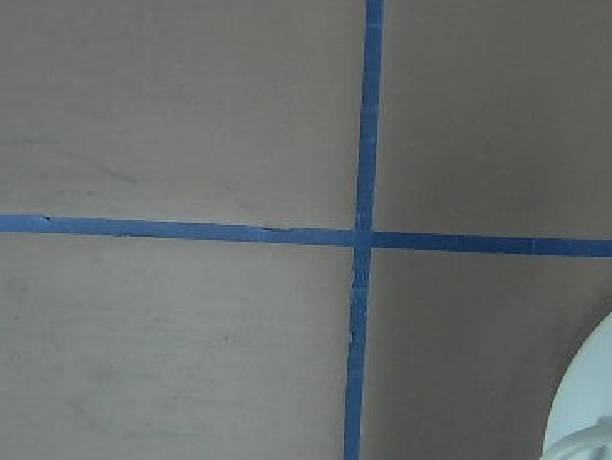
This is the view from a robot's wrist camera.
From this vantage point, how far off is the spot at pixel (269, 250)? About 45.7 cm.
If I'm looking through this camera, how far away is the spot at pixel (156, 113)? About 44.9 cm.
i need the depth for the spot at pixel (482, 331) About 45.8 cm.
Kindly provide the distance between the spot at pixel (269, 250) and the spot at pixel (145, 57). About 13.3 cm.
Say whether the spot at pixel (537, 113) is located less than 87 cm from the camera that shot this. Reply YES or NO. YES.
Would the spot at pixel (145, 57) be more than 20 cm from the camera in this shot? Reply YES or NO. YES.
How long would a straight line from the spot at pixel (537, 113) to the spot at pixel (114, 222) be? About 25.2 cm.
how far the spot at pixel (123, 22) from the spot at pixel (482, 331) About 27.5 cm.
